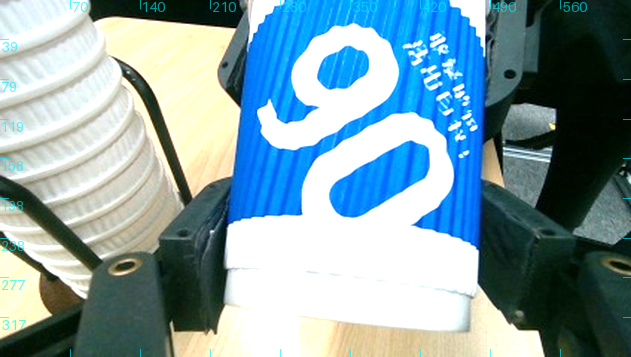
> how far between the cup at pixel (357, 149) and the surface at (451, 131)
A straight line from the cup at pixel (357, 149) to the surface at (451, 131) would be 19 mm long.
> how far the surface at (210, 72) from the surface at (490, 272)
Between the surface at (210, 72) and the surface at (490, 272), the distance is 404 mm.
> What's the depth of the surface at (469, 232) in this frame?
The distance between the lens and the surface at (469, 232) is 65 mm.
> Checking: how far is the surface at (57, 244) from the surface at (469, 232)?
From the surface at (57, 244) to the surface at (469, 232) it is 172 mm.
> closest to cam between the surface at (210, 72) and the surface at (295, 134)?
Weighing the surface at (210, 72) against the surface at (295, 134) for camera distance, the nearer is the surface at (295, 134).
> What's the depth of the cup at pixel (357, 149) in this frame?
The cup at pixel (357, 149) is at a depth of 61 mm.
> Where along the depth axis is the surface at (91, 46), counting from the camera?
The surface at (91, 46) lies at roughly 122 mm from the camera.
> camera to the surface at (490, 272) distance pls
The estimated depth of the surface at (490, 272) from the camera is 83 mm.
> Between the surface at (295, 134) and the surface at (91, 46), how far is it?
The vector from the surface at (91, 46) to the surface at (295, 134) has a length of 108 mm.
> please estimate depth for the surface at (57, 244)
The surface at (57, 244) lies at roughly 147 mm from the camera.
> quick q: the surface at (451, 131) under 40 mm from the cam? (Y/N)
N
